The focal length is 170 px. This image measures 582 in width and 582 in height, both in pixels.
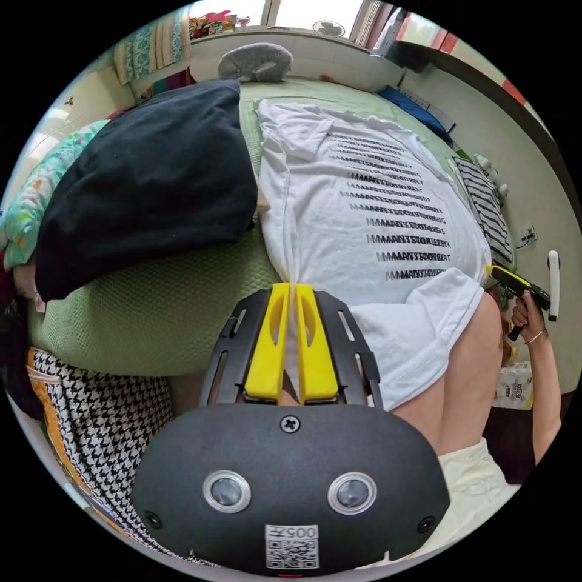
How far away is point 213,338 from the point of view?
23.8 cm

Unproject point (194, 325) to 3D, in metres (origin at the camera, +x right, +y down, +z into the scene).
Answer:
(-0.152, 0.046, 0.229)

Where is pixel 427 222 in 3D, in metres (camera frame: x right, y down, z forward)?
(0.310, -0.169, 0.304)

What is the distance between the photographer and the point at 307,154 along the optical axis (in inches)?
11.90

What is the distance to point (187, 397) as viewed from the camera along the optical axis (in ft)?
2.028

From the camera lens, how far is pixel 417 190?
13.16 inches

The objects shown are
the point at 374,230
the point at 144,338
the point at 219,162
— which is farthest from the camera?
the point at 374,230

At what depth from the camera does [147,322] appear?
0.682 feet

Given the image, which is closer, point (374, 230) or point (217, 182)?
point (217, 182)

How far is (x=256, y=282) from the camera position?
0.248 meters

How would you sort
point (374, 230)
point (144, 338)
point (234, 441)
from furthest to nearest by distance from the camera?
1. point (374, 230)
2. point (144, 338)
3. point (234, 441)

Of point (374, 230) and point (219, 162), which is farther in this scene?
point (374, 230)

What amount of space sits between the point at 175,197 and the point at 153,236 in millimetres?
52

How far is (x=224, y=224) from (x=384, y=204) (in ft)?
1.028

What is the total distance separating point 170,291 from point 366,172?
1.524 ft

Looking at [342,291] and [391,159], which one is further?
[391,159]

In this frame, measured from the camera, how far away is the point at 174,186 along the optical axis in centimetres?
14.9

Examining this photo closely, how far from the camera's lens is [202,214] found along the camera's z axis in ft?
0.566

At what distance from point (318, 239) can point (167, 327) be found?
280 millimetres

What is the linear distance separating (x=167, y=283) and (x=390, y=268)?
37.0cm

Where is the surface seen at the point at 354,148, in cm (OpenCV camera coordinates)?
(16.2, -39.2, 34.2)

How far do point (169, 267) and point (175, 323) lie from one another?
0.284 feet

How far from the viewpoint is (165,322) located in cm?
21.7
